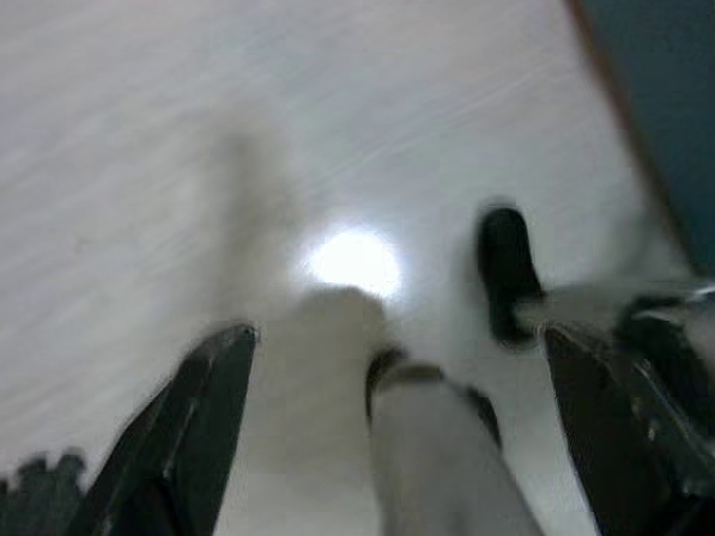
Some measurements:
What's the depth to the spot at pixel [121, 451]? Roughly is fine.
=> 7 centimetres.
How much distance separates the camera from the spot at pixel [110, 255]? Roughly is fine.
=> 61 centimetres.
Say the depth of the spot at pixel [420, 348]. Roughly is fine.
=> 63 centimetres.
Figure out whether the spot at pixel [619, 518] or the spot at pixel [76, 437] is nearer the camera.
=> The spot at pixel [619, 518].
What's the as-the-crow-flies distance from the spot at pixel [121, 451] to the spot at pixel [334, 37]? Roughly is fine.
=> 63 centimetres.
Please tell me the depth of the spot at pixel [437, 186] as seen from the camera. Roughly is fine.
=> 63 centimetres.
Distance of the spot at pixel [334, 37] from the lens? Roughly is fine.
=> 62 centimetres.
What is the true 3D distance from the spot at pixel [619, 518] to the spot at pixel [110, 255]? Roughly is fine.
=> 64 centimetres.
